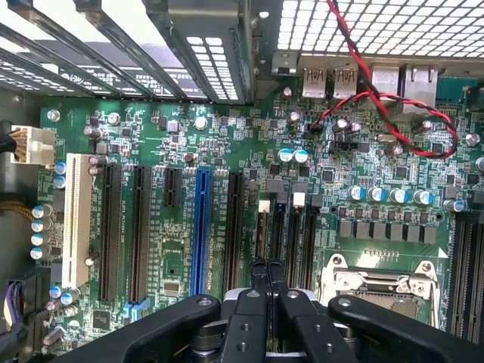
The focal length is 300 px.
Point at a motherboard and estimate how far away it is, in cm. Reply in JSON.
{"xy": [169, 194], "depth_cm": 18.6}
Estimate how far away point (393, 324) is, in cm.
8.7
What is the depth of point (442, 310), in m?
0.188
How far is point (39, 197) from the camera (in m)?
0.200
